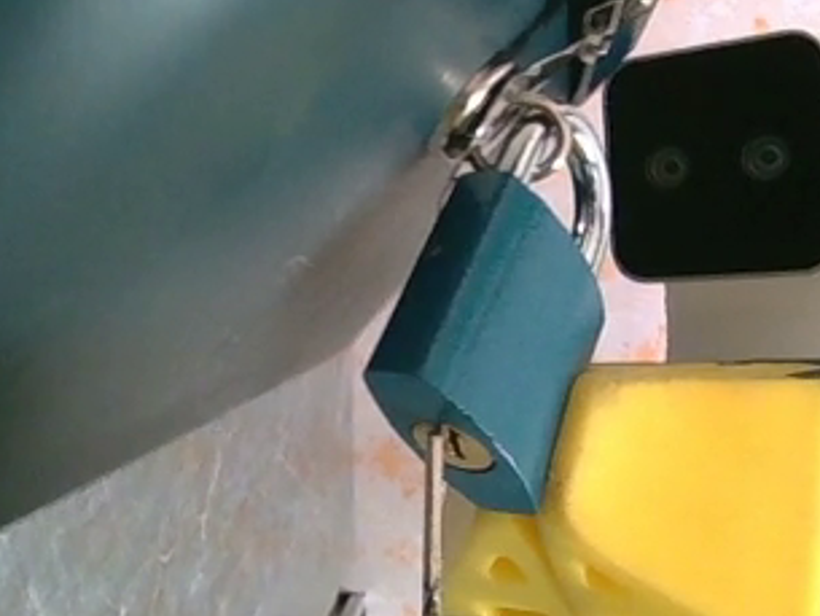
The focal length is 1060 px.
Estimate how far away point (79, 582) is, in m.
0.295
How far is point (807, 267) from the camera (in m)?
0.180
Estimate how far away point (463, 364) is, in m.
0.093
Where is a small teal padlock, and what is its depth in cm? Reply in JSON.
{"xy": [490, 329], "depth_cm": 9.6}
